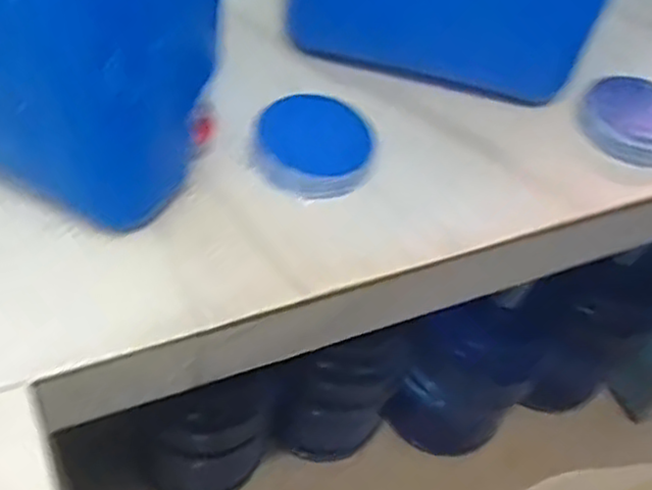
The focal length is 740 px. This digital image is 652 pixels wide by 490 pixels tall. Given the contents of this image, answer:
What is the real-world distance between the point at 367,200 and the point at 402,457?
1.111m

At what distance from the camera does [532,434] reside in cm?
166.1

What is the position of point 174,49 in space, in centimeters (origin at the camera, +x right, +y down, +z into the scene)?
(-11.7, -15.1, 56.7)

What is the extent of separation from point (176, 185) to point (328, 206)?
14.7 cm

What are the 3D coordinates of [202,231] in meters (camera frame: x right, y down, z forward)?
(-0.113, -0.013, 0.672)

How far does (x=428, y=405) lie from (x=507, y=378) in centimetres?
19.1

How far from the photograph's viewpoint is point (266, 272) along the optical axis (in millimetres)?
650

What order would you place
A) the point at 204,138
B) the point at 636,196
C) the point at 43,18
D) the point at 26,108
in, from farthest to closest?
the point at 636,196, the point at 204,138, the point at 26,108, the point at 43,18

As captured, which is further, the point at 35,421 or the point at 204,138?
the point at 204,138

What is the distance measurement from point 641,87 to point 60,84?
2.010ft

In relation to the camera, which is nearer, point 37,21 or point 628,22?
point 37,21

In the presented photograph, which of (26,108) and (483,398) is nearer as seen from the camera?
(26,108)

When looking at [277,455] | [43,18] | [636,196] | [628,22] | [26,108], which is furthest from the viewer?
[277,455]

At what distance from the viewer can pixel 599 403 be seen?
1.624 meters

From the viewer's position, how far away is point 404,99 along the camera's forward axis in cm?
82.3

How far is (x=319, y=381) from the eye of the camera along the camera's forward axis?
1265mm

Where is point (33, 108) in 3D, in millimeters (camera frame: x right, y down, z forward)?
(-220, -103, 540)

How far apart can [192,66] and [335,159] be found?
0.182 m

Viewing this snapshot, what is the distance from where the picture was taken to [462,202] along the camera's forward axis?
74.4cm

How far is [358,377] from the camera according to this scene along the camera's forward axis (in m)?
1.287

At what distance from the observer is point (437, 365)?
1.317 meters

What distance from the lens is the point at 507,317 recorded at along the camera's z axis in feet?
4.283

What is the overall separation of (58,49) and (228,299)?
0.820 feet
